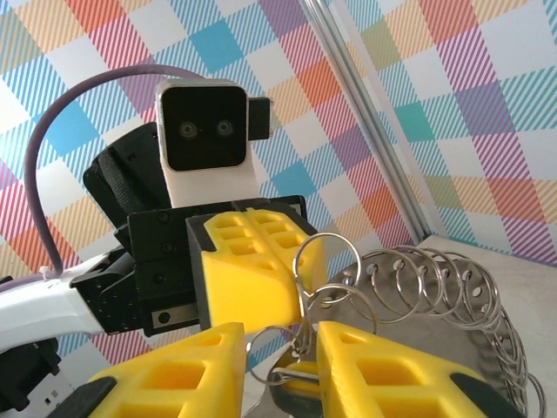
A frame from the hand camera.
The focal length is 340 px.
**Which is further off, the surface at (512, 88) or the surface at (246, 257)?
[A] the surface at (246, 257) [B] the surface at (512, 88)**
[B] the surface at (512, 88)

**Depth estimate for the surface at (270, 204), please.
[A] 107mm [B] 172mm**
[B] 172mm

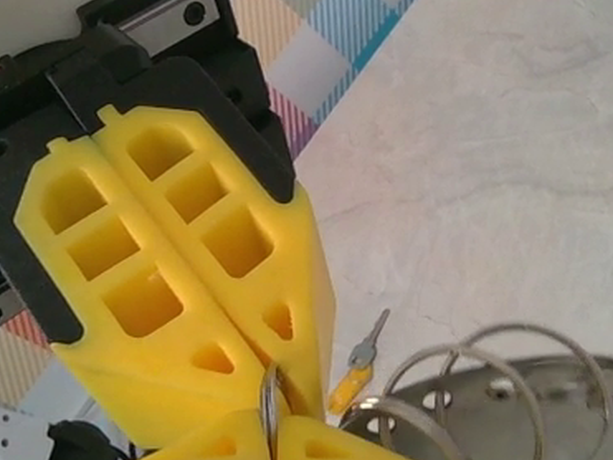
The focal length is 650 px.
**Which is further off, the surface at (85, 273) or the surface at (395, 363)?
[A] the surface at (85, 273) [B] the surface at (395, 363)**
[B] the surface at (395, 363)

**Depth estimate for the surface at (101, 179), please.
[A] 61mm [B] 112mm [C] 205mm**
[B] 112mm

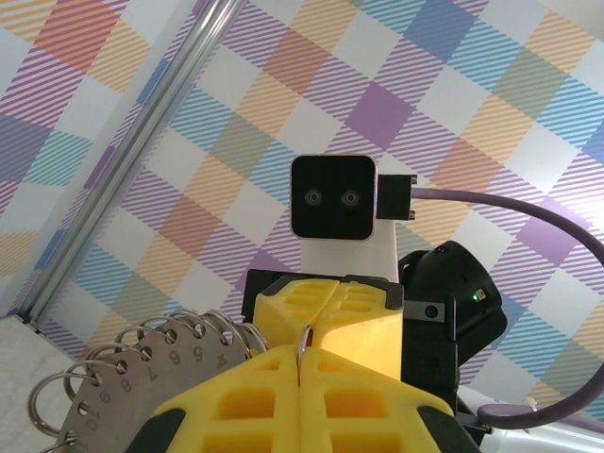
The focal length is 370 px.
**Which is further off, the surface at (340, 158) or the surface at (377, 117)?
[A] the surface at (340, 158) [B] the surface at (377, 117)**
[B] the surface at (377, 117)

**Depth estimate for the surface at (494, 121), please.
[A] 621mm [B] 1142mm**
[A] 621mm

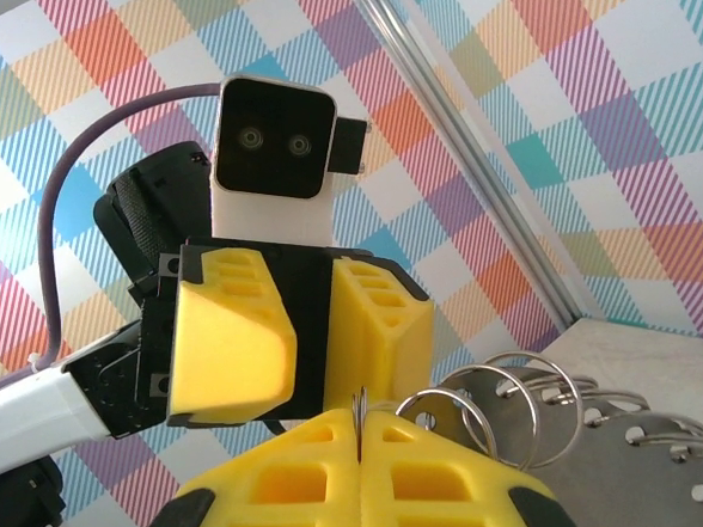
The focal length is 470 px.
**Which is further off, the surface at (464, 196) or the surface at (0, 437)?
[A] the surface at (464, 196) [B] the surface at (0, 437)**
[A] the surface at (464, 196)

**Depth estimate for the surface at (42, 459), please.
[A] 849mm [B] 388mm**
[B] 388mm

